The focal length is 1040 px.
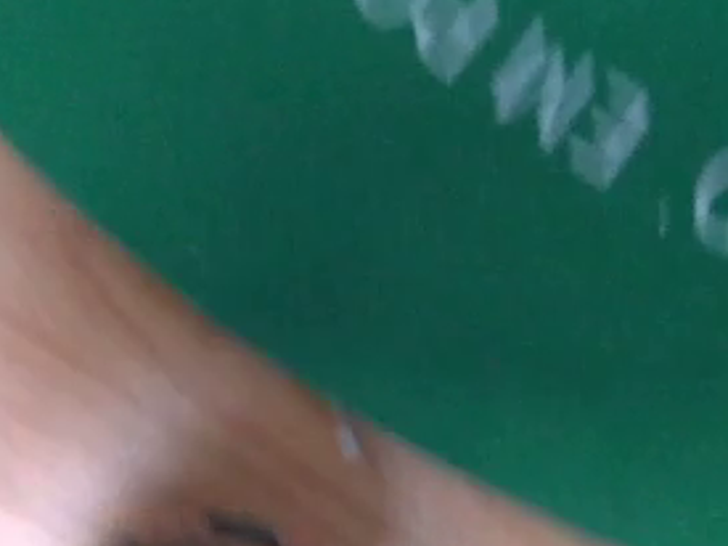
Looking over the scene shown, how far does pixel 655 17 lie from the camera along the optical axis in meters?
0.139

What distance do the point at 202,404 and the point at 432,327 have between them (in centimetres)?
3.3

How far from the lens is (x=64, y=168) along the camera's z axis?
0.430 ft

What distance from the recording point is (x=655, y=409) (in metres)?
0.147

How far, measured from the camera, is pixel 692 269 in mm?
145

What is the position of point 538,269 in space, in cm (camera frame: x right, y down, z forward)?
(2.2, 0.0, 14.2)

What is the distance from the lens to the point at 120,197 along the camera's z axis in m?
0.133

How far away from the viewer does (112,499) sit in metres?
0.141

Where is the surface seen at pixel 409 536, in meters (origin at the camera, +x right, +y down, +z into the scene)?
(0.006, 0.037, 0.148)

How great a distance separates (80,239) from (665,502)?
88 mm

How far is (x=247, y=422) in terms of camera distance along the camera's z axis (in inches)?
5.58

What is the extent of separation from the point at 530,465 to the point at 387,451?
0.019m

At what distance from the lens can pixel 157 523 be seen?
0.142 m

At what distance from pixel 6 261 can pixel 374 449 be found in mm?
57

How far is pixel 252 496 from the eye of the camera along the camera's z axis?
0.471ft

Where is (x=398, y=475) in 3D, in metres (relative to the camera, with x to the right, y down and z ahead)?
(0.004, 0.028, 0.146)

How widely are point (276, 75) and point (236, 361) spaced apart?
0.038 metres
